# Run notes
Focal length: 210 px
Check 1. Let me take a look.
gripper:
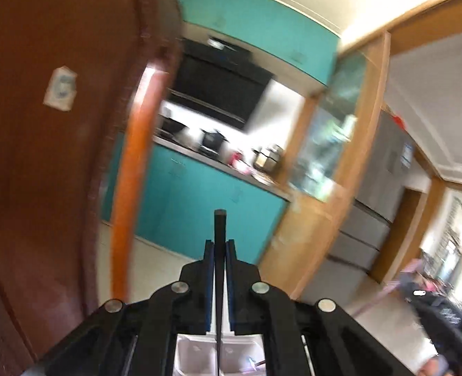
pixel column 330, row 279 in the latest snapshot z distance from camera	1.6 meters
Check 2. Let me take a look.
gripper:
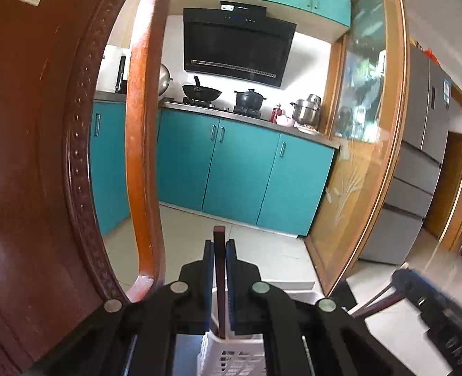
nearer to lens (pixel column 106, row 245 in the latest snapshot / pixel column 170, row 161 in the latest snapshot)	pixel column 106, row 245 in the latest snapshot
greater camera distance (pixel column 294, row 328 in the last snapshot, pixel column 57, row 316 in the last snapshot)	pixel column 57, row 316 in the last snapshot
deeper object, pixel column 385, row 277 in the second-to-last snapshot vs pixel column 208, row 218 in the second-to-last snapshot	pixel column 385, row 277 in the second-to-last snapshot
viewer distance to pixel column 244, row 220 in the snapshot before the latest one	1.6 meters
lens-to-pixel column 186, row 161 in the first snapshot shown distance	1.4 meters
